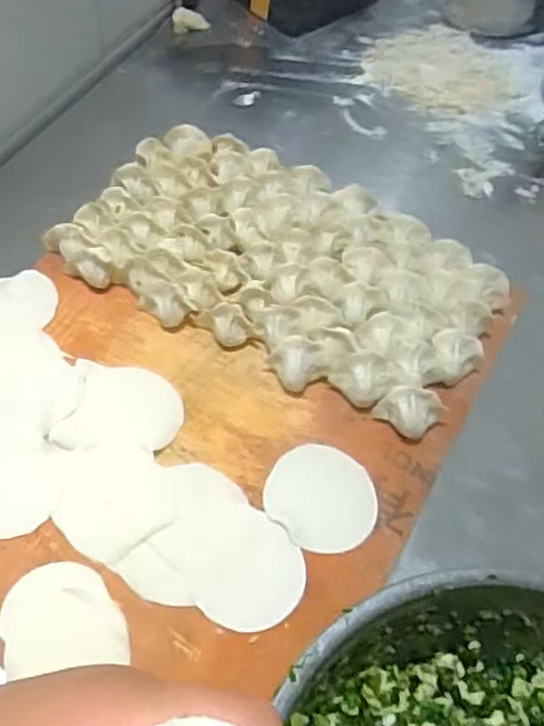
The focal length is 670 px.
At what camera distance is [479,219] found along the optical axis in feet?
2.184

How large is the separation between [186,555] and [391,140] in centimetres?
49.1

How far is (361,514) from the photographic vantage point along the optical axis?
0.474 meters

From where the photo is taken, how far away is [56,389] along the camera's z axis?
1.584ft

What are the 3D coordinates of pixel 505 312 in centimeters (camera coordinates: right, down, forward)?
(18.4, -4.2, 58.3)

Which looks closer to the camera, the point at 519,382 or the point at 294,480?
the point at 294,480

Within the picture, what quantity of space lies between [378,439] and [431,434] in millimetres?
40

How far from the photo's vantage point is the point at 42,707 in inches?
7.18

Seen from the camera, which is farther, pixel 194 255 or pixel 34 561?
pixel 194 255

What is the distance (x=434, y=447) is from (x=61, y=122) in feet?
1.574

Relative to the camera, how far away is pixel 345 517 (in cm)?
47.0

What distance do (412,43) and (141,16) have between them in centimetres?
31.8

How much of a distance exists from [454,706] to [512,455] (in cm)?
19.2

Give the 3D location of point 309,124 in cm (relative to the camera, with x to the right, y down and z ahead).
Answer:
(3.5, -25.4, 71.9)

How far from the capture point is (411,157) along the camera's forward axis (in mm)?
705

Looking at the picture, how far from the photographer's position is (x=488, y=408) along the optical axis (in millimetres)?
546

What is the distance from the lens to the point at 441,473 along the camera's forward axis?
50.8 cm

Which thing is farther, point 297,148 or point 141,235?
point 297,148

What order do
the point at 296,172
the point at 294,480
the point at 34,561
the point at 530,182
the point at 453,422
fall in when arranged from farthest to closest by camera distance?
the point at 530,182, the point at 296,172, the point at 453,422, the point at 294,480, the point at 34,561

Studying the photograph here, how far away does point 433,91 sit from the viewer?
2.474ft

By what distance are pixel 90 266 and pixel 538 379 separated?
14.51 inches

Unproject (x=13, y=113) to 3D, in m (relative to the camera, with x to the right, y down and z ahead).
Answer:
(-0.253, -0.245, 0.614)

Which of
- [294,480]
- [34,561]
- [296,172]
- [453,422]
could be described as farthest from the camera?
[296,172]
